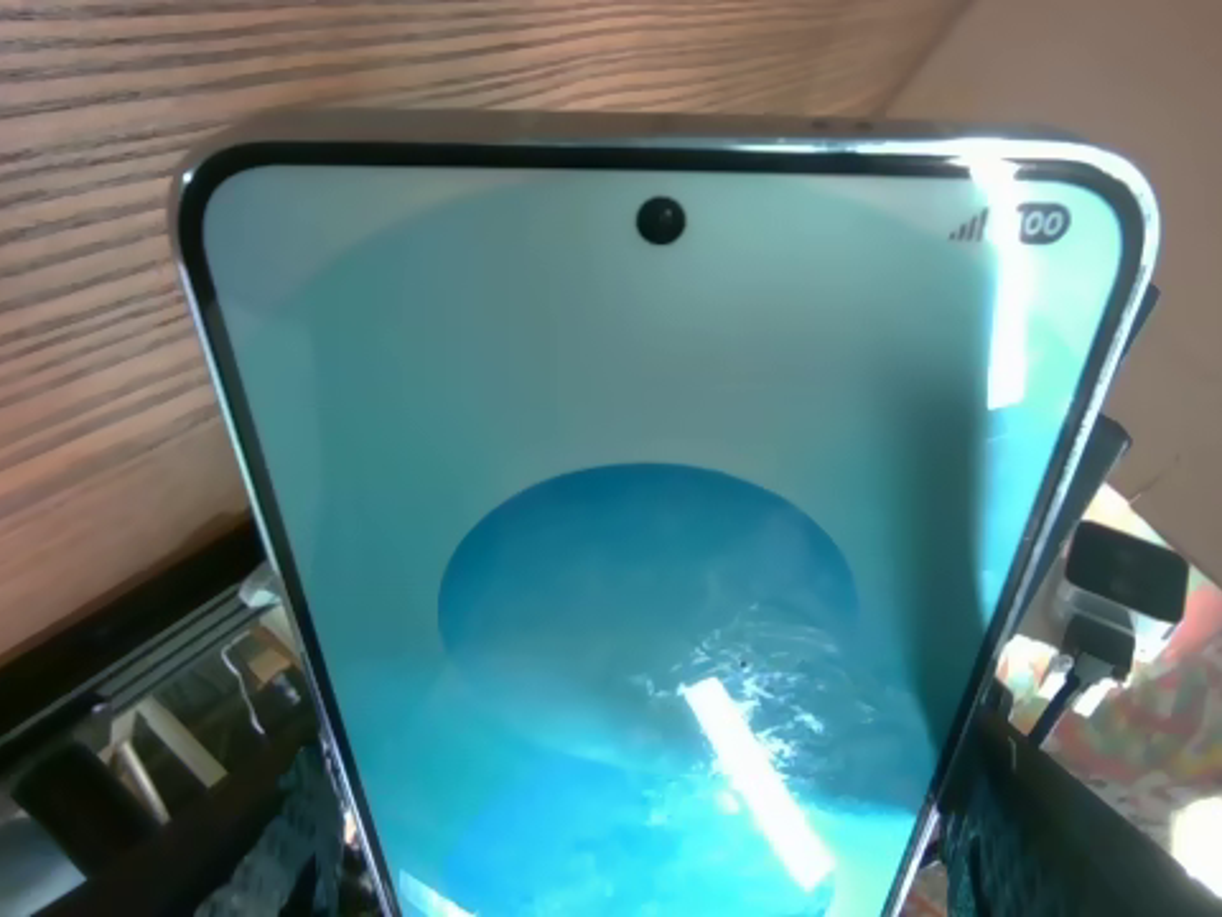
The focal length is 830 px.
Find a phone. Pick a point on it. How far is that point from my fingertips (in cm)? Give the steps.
Where the fingertips would meet: pixel (636, 753), depth ≈ 9.5 cm
Phone: pixel (660, 370), depth ≈ 6.4 cm
Forward = object depth - fingertip depth = 6.4 - 9.5 = -3.1 cm
Right of the fingertips ≈ 0.2 cm
Down from the fingertips ≈ -4.1 cm
Total distance = √(forward² + right² + down²) = √((-3.1)² + 0.2² + (-4.1)²) = 5.1 cm
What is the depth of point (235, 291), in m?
0.061
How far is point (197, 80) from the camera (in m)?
0.151
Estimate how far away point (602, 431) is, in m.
0.067
